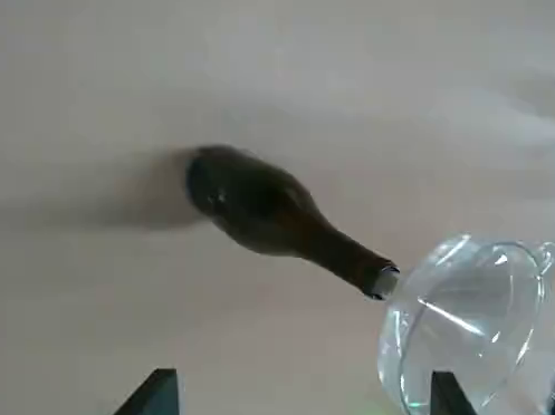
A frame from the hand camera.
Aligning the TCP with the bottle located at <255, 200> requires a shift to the left.
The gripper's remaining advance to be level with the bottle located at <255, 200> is 237mm.
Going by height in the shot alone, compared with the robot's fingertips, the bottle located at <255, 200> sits higher.
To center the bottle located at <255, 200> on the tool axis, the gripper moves 62mm to the left and 54mm up.
